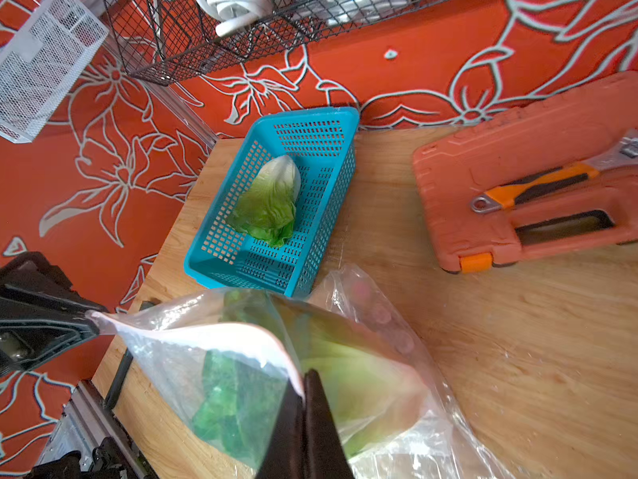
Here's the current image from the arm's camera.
1. how far away is the spot at (179,213) from the camera in this shot
Give it in cm.
83.4 cm
2. Who is nearer to the camera, the spot at (290,90) or the spot at (531,44)?
the spot at (531,44)
3. Judging by depth only, is the spot at (180,240) nearer to the viewer than the spot at (547,274)?
no
4. Please report the distance between the lens and the spot at (253,15). Give it in cm.
24.4 cm
5. Work out how far the spot at (171,228) is from the camera's viewpoint. Give it in cm.
76.5 cm
6. What's the distance between the spot at (171,228) and the spot at (531,44), in cm?
84.8 cm
